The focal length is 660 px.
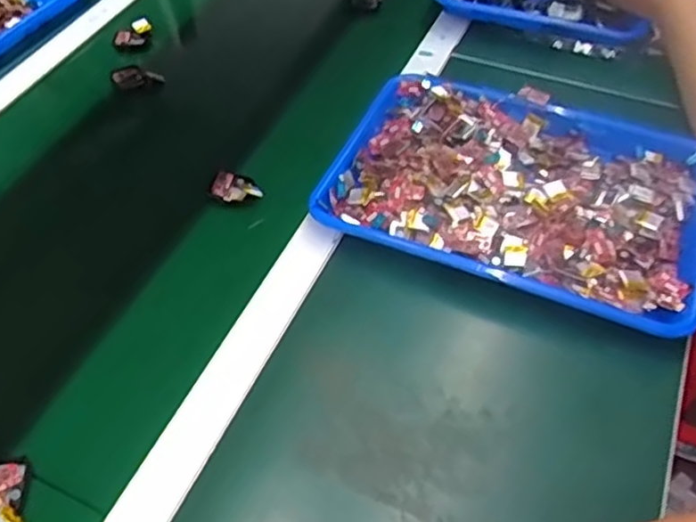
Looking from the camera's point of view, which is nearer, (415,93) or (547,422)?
(547,422)

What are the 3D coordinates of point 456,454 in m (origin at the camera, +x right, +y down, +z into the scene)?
(0.078, 0.140, 0.480)

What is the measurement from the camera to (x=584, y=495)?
18.00 inches

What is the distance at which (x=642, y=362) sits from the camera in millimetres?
521

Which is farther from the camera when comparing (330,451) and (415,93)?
(415,93)

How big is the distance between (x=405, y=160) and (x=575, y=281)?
187mm

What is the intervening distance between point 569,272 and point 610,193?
0.108 m

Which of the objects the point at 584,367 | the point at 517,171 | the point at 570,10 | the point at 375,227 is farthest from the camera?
the point at 570,10

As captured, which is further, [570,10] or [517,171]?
[570,10]

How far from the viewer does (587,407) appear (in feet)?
1.650

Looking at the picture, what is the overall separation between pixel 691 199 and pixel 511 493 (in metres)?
0.344

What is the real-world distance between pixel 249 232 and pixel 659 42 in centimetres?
50.6

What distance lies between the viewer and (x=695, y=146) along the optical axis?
667mm

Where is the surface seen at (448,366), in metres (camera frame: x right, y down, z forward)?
(0.079, 0.084, 0.528)

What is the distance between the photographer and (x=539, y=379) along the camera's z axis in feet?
1.709

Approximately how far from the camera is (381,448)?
47.6cm

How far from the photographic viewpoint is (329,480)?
46.0 centimetres

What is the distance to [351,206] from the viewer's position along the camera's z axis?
0.619 metres

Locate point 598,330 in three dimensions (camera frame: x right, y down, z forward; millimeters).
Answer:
(195, 55, 537)

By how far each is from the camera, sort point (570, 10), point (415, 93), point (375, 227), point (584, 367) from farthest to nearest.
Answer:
point (570, 10)
point (415, 93)
point (375, 227)
point (584, 367)

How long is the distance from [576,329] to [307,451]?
0.236 metres

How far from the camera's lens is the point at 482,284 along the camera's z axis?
0.559m

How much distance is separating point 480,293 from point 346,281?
0.111 meters
